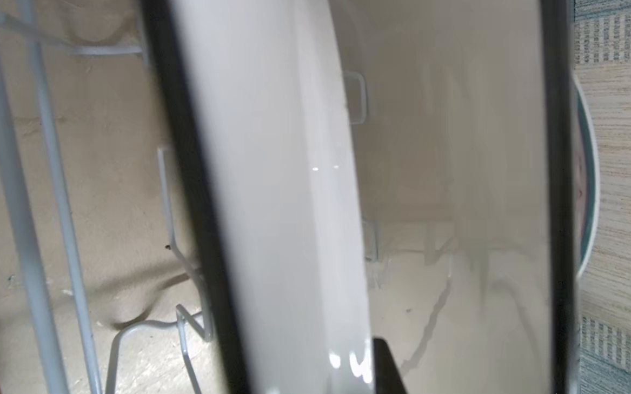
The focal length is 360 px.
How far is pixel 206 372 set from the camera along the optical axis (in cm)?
27.1

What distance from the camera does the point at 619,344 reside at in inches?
24.68

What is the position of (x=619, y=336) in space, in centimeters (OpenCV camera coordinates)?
(53.7, 22.8, 62.3)

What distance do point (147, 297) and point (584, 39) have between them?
0.687 m

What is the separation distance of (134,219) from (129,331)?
63mm

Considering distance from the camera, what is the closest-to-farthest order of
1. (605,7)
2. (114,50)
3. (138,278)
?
(114,50)
(138,278)
(605,7)

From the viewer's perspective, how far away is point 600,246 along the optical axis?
606 millimetres

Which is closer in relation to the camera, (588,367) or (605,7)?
(605,7)

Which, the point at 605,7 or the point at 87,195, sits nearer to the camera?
the point at 87,195

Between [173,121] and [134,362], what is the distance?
0.789 ft

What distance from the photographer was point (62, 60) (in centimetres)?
19.5

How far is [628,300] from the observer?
594 millimetres

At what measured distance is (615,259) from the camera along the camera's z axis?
23.28 inches

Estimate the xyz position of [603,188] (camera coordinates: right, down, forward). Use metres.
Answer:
(0.487, -0.014, 0.576)

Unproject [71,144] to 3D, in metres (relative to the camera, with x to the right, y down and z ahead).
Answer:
(-0.130, -0.028, 0.205)

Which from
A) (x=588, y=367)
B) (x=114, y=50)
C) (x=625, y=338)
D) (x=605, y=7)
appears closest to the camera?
(x=114, y=50)

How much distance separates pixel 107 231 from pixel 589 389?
34.11 inches

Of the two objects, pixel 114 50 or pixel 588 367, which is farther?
pixel 588 367

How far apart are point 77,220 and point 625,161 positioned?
71.0 centimetres

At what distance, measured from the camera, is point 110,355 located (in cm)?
23.6

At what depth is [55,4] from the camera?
18.9 centimetres

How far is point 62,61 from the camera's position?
7.68 inches

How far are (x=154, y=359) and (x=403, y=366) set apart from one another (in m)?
0.181
